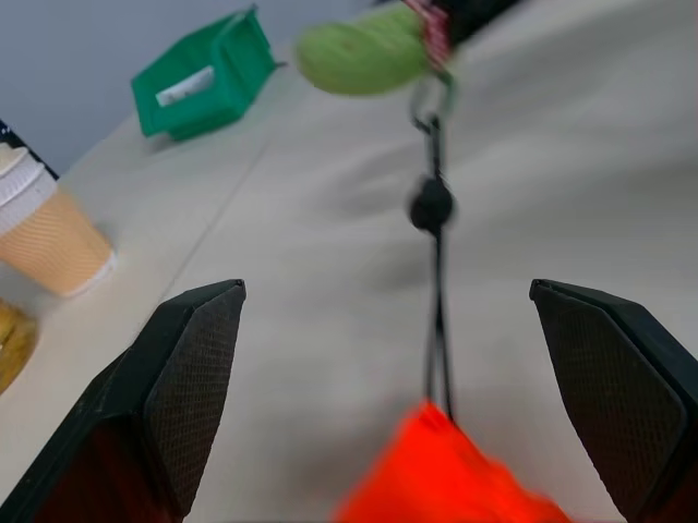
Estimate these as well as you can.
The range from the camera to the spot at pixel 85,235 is 0.331 m.
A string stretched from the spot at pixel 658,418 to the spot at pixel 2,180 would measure 0.357 m.
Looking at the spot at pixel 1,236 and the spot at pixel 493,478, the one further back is the spot at pixel 1,236.
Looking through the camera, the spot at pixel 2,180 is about 0.279 m away.
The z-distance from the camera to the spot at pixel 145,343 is 0.067 m.
